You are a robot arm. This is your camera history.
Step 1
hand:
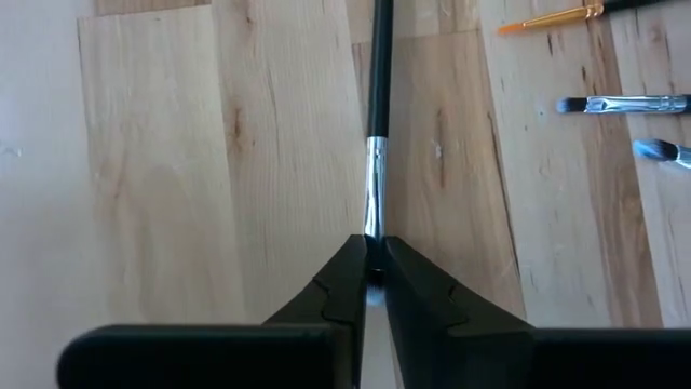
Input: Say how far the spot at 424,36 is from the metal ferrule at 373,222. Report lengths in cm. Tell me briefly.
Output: It comes to 6 centimeters.
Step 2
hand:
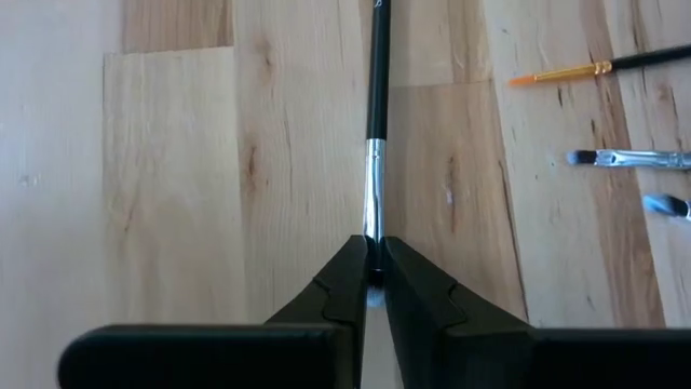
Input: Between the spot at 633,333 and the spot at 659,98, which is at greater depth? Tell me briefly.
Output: Farther: the spot at 659,98
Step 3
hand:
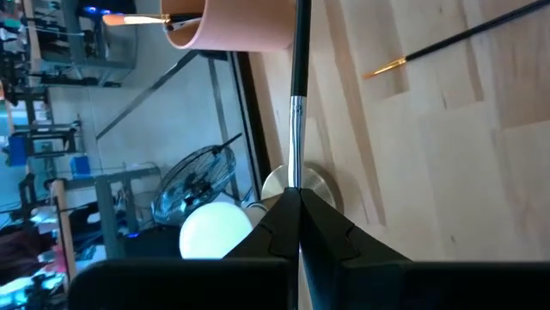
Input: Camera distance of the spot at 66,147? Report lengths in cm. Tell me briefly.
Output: Close to 337 centimeters.
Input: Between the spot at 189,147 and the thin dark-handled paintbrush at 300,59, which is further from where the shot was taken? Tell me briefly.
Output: The spot at 189,147 is further away.
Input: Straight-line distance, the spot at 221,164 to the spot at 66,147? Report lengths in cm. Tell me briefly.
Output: Roughly 287 centimeters in a straight line.
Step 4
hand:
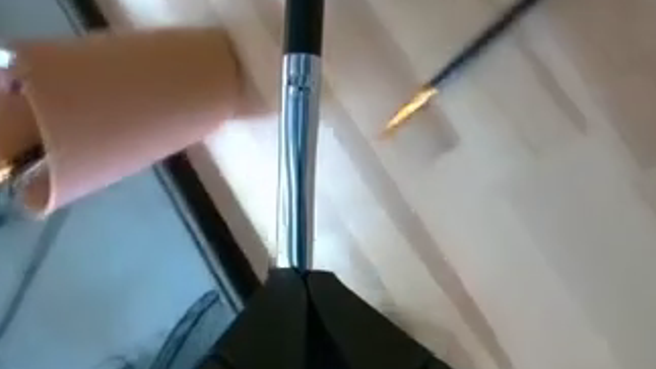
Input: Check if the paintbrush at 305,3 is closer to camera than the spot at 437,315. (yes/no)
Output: Yes.
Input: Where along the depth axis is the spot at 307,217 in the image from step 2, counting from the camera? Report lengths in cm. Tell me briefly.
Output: The depth is 11 centimeters.
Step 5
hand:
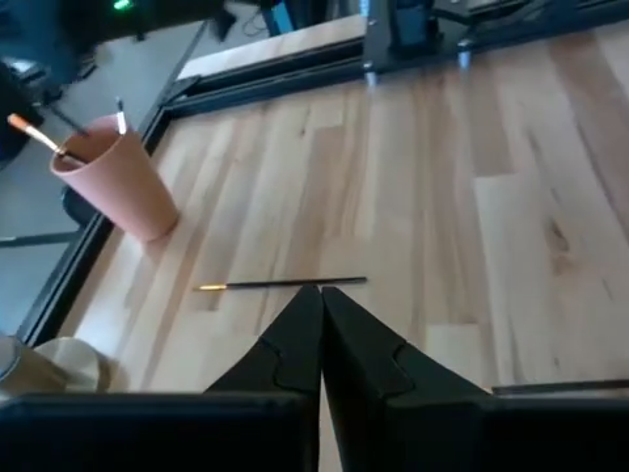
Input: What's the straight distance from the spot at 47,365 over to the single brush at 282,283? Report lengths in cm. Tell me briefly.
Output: Best guess: 21 centimeters.
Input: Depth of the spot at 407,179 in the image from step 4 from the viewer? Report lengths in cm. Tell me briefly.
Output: I'd say 31 centimeters.
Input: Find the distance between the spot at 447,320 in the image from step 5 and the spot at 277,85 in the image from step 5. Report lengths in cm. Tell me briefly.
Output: About 41 centimeters.
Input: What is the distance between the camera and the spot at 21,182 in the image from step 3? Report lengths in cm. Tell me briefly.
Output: About 258 centimeters from the camera.
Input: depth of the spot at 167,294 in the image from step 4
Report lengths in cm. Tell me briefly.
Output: The depth is 250 centimeters.
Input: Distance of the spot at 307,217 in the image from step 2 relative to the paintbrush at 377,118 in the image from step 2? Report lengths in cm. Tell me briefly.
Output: They're about 4 centimeters apart.
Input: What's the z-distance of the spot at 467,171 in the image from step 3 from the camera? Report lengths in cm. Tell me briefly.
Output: The camera is 20 centimeters from the spot at 467,171 in the image from step 3.
